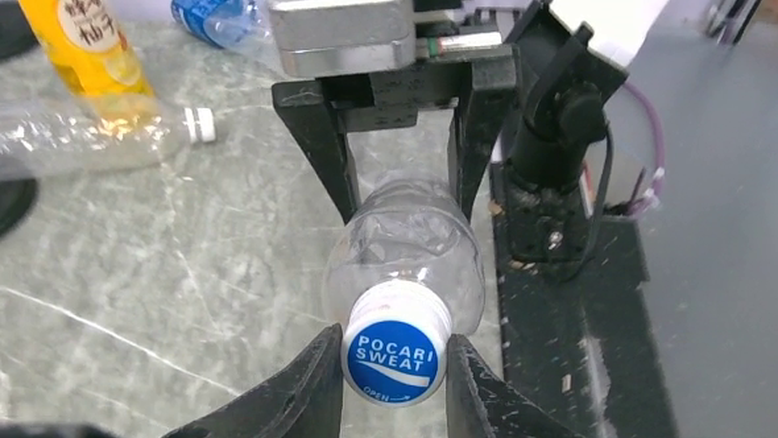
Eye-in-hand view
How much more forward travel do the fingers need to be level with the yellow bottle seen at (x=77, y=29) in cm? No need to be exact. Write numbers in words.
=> thirty-four centimetres
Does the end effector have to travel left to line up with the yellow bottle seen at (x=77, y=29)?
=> yes
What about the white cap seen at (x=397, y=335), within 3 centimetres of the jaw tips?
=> yes
